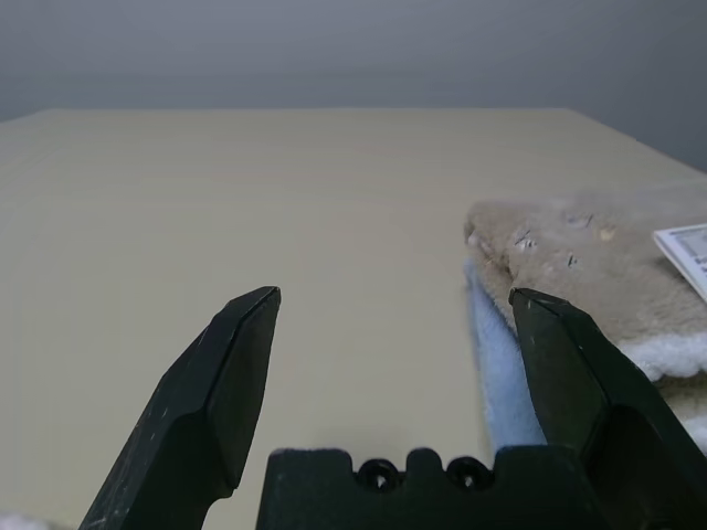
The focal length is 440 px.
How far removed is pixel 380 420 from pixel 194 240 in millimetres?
251

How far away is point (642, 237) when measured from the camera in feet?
0.523

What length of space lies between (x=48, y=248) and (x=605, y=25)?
1021 millimetres

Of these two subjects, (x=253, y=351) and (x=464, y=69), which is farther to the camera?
(x=464, y=69)

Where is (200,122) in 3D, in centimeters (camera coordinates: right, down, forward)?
(-30.4, -29.5, 88.2)

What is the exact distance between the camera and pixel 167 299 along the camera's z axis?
299mm

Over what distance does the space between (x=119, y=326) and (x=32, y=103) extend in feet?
3.496

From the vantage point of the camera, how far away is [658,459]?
0.070 metres

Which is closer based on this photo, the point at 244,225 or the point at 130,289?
the point at 130,289

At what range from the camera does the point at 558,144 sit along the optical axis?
2.216 ft

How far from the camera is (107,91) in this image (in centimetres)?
99.8

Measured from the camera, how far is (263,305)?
11.0 centimetres

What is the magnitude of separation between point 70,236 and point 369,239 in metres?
0.273

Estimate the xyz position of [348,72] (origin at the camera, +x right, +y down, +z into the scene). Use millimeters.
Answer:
(-3, -422, 940)

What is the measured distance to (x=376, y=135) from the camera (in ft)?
2.429

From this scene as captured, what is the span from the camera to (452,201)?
45.9cm

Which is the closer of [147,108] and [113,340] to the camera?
[113,340]
